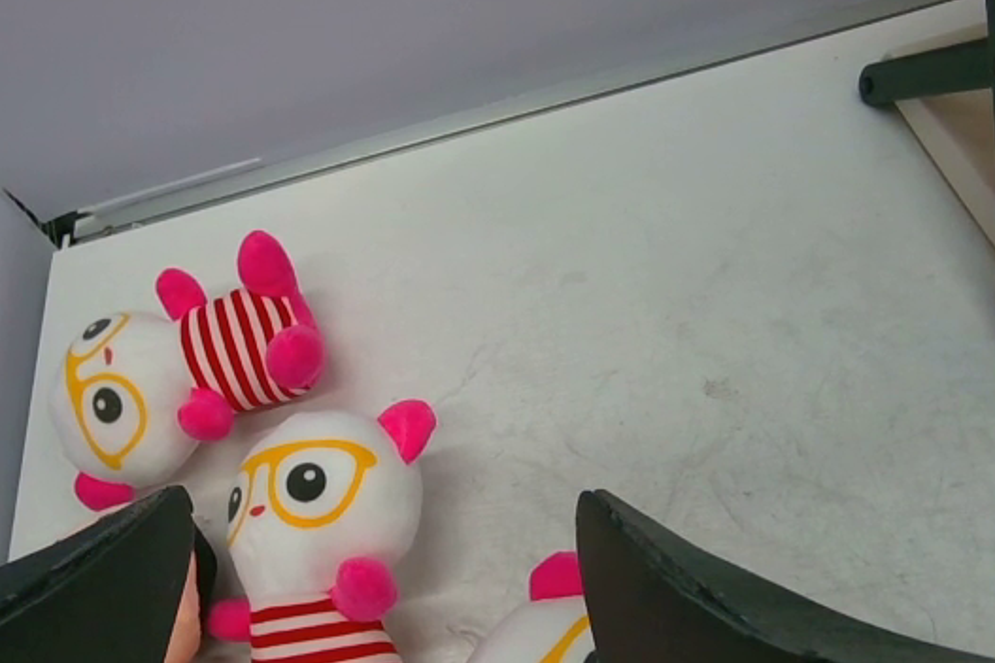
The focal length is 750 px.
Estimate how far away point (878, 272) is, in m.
0.438
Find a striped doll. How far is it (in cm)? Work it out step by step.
Location: (153, 386)
Opposite edges: (63, 441), (299, 291)
Apparent size = sqrt((299 - 63)^2 + (441 - 291)^2) = 280 px
Physical size: about 17.6 cm
Distance from the camera = focal length * physical size / apparent size = 750 * 17.6 / 280 = 47.1 cm
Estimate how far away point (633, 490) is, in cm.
42.0
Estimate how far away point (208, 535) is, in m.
0.473
